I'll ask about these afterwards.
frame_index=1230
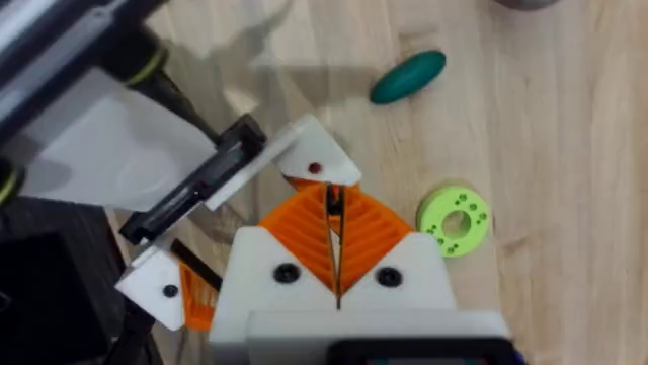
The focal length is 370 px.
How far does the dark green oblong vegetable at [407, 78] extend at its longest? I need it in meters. about 0.090 m
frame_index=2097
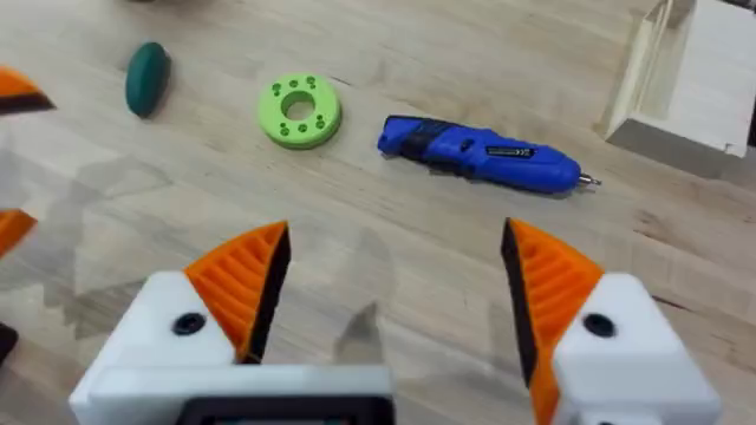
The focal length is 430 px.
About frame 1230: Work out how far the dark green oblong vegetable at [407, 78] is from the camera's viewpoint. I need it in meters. about 0.387 m
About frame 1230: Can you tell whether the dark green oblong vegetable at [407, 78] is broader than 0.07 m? nope
